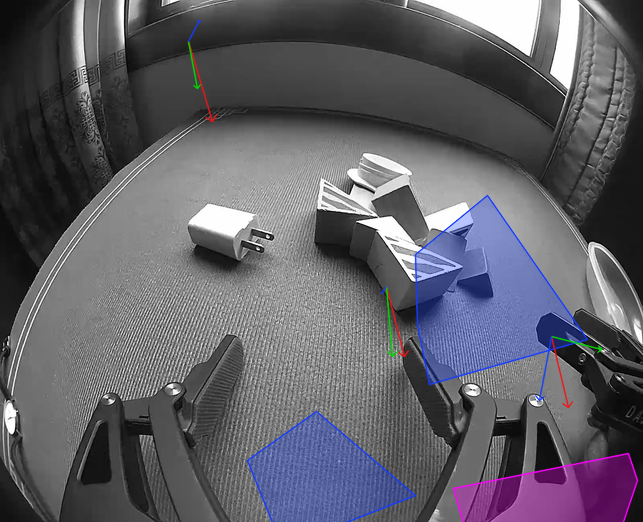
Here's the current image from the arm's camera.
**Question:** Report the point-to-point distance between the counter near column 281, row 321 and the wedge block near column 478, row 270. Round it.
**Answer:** 6 inches.

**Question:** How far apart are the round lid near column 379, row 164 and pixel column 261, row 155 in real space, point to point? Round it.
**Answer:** 6 inches.

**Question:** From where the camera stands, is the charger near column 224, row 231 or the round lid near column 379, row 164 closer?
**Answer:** The charger.

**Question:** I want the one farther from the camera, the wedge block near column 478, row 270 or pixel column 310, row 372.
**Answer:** The wedge block near column 478, row 270.

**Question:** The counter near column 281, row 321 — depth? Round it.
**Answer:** 5 inches.

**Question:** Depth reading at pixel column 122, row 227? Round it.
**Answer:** 7 inches.

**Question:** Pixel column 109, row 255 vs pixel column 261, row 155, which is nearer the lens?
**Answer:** Pixel column 109, row 255.

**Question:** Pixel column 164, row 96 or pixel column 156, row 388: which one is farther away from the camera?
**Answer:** Pixel column 164, row 96.

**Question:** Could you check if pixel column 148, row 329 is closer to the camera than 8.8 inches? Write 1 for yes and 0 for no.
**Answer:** 1

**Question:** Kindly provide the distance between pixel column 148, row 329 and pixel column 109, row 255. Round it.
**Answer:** 4 inches.

